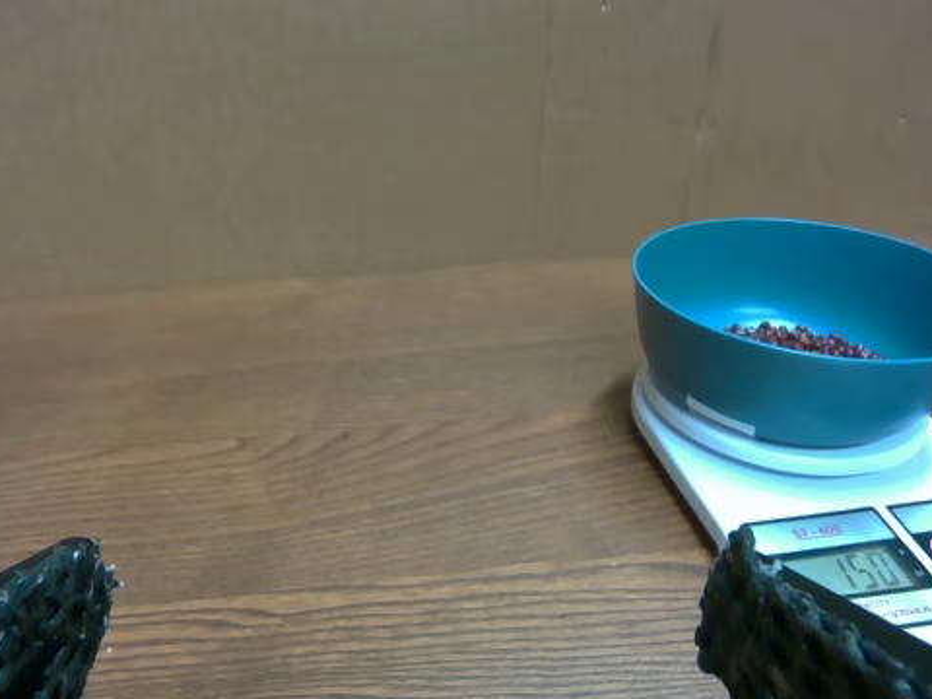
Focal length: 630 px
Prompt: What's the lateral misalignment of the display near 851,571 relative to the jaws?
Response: Right by 18.6 centimeters

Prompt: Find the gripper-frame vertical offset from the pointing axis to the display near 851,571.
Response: Down by 13.0 centimeters

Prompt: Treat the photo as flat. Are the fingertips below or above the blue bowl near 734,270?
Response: Below

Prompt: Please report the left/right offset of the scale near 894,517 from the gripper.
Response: Right by 22.0 centimeters

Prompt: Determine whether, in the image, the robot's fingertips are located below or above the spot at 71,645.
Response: Above

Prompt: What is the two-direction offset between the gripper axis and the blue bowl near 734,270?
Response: Right by 20.3 centimeters / down by 5.8 centimeters

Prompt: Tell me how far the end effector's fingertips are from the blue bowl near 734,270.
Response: 37.6 centimeters

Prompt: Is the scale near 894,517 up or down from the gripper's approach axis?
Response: Down

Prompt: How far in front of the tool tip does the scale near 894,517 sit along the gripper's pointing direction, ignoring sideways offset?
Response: 15.4 centimeters

